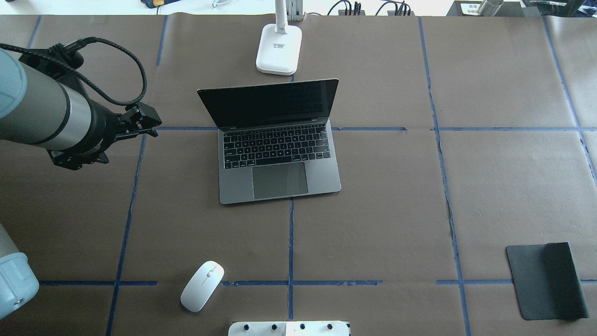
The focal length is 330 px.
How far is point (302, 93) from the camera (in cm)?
90.4
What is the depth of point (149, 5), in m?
1.19
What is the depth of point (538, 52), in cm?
98.9
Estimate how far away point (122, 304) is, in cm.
73.6
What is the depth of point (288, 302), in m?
0.74
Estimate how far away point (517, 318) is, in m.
0.74
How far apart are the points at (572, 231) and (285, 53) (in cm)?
88.4
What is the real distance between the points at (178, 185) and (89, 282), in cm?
29.0
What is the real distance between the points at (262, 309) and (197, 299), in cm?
14.4
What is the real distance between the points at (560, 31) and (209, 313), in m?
1.31
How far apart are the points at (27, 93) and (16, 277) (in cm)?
16.9
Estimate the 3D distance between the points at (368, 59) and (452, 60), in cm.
25.2
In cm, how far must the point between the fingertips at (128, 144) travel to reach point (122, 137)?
8.9
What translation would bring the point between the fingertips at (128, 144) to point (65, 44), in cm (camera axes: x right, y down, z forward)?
0.0, -11.5, -15.0
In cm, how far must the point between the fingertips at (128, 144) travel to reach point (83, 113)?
19.1
